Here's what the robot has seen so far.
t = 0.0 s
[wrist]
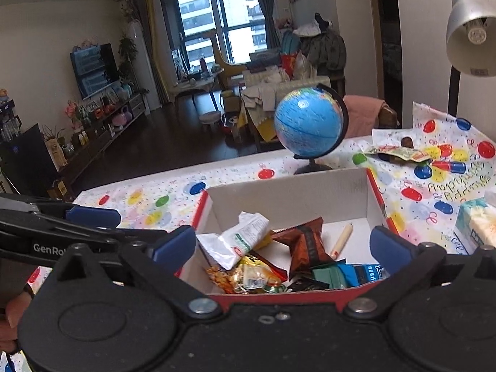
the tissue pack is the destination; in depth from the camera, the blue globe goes closer
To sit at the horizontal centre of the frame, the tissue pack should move left.
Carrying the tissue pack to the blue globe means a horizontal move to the left in the frame.
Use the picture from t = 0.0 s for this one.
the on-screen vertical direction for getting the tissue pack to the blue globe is up
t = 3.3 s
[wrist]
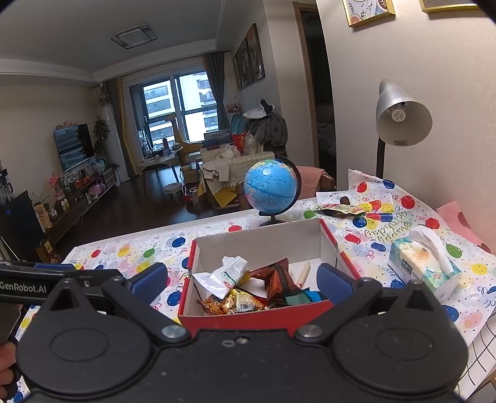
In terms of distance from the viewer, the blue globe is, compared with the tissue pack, farther.
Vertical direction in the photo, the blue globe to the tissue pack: down.
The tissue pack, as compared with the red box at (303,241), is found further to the right in the image.
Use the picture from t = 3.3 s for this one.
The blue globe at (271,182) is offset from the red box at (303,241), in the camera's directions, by 6.8 centimeters left, 13.3 centimeters up and 3.9 centimeters forward.
